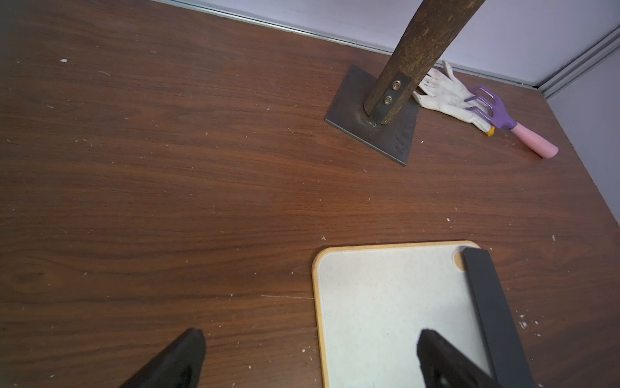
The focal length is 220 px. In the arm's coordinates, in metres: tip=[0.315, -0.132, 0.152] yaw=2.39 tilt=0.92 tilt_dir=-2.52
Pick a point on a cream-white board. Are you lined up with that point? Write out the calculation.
Cream-white board: pixel (388, 291)
Going straight down, the gripper lands at: (276, 319)
Gap right in the picture: about 0.127 m
Gap up in the picture: about 0.025 m
Picture right, in the arm's axes = (cos(yaw), sin(yaw)) = (cos(2.39), sin(2.39)) = (-0.731, 0.683)
Picture up, in the arm's axes = (-sin(yaw), cos(yaw)) = (-0.683, -0.731)
Move = gap right * picture right + gap up * picture up = 0.127 * (-0.731, 0.683) + 0.025 * (-0.683, -0.731) = (-0.110, 0.068) m
Target = tip + move = (0.315, -0.132) + (-0.110, 0.068) = (0.205, -0.064) m
Distance to move = sqrt((-0.110)^2 + 0.068^2) = 0.129 m
Lined up (within 0.02 m)? 0.129 >= 0.02, so no
